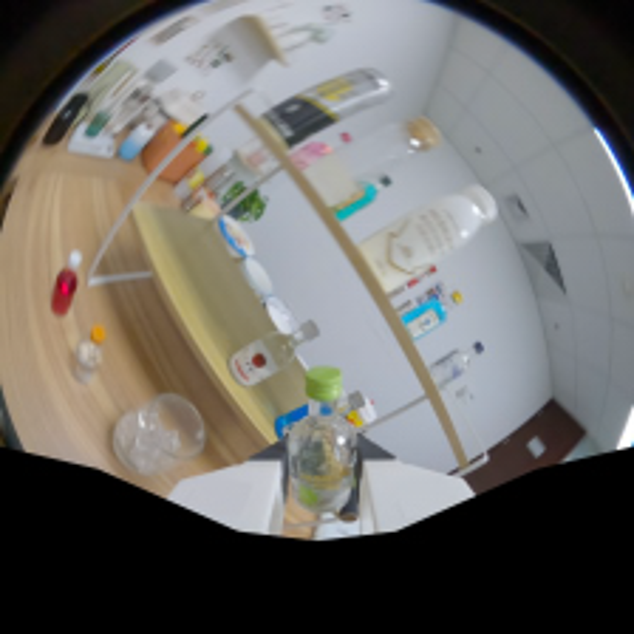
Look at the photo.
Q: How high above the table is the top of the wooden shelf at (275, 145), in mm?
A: 327mm
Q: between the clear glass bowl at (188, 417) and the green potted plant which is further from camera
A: the green potted plant
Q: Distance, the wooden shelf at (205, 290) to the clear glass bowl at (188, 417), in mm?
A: 153mm
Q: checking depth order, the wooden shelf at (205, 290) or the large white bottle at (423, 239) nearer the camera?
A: the large white bottle
